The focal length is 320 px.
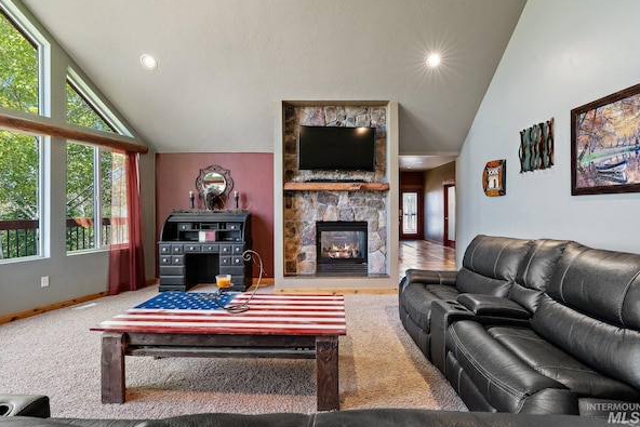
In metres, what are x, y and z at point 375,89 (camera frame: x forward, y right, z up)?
(4.48, 0.77, 1.72)

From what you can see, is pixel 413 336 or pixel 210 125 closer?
pixel 413 336

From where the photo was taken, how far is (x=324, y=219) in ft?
16.5

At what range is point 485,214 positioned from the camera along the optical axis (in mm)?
4383

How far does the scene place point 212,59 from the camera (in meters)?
4.08

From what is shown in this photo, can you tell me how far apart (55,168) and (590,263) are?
5318 millimetres

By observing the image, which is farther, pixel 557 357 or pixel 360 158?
pixel 360 158

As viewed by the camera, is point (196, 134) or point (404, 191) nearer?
point (196, 134)

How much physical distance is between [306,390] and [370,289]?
2.65m

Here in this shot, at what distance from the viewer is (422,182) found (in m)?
12.3

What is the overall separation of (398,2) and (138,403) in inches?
169

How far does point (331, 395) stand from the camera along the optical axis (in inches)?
77.3

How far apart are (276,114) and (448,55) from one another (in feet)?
7.81

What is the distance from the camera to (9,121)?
11.4ft

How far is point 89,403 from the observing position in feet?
6.66

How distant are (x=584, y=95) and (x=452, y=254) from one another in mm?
6219

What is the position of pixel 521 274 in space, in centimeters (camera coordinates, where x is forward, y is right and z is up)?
(247, 153, -46)

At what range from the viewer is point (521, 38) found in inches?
140

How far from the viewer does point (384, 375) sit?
2.38 meters

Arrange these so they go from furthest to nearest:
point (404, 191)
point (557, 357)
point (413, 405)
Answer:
point (404, 191)
point (413, 405)
point (557, 357)

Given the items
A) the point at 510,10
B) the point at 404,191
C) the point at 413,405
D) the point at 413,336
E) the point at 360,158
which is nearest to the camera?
the point at 413,405

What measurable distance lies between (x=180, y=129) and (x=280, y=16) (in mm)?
2374

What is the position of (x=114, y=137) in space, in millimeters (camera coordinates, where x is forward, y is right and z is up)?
(4634, -2954, 1087)
